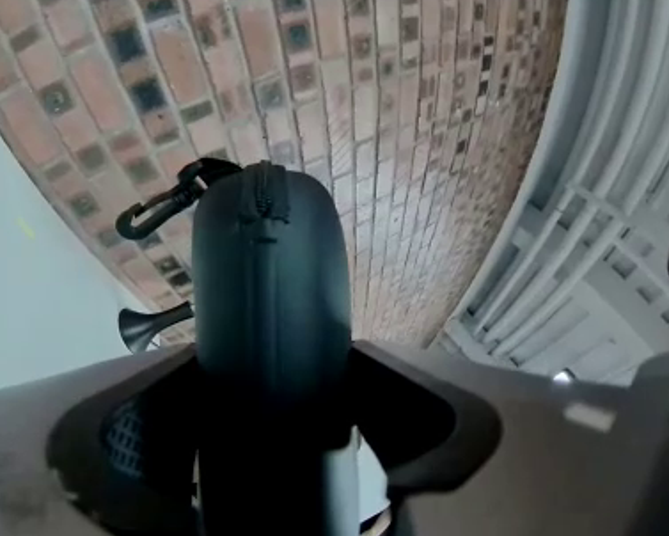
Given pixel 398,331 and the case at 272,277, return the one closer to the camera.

case at 272,277

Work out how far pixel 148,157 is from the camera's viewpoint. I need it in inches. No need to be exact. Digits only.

12

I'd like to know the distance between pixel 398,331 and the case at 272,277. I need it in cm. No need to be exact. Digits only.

178

